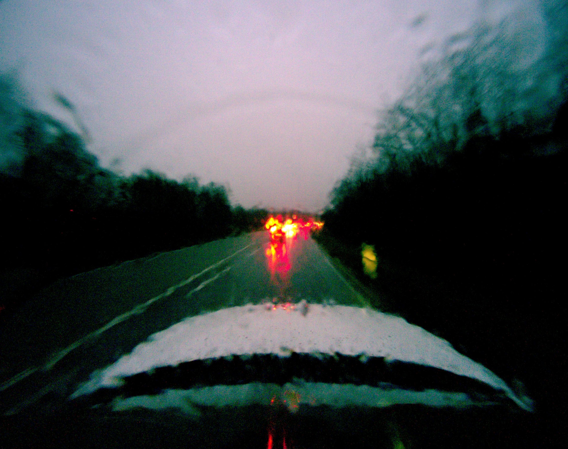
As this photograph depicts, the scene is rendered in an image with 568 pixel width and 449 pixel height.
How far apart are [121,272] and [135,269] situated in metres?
0.74

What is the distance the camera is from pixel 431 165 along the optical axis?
1089cm

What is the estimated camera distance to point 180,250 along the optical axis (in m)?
12.8

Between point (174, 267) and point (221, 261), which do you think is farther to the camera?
point (221, 261)

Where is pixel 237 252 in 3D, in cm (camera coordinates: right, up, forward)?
(-289, -162, 1215)

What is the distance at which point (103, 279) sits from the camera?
599 centimetres

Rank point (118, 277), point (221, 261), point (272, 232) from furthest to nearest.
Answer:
point (272, 232)
point (221, 261)
point (118, 277)

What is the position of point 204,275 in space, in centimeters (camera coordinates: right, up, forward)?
(-267, -164, 675)

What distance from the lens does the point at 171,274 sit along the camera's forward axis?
6.72 m

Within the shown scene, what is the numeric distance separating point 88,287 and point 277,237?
1617cm

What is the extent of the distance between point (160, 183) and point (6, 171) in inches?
408

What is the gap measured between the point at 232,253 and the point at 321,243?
771 cm

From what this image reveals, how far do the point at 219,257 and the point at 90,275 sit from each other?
14.5 ft

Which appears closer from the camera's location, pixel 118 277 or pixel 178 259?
pixel 118 277

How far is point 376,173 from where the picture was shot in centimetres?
2201

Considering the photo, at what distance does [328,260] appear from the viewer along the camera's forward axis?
912cm

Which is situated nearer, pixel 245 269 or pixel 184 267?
pixel 245 269

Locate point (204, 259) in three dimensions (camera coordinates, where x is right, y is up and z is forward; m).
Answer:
(-3.79, -1.60, 9.63)

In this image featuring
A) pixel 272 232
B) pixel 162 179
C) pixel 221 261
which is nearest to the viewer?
pixel 221 261

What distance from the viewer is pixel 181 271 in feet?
23.3

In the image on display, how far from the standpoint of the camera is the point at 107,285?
5.39 metres

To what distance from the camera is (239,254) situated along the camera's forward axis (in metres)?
11.1

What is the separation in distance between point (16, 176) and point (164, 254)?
11.0 meters
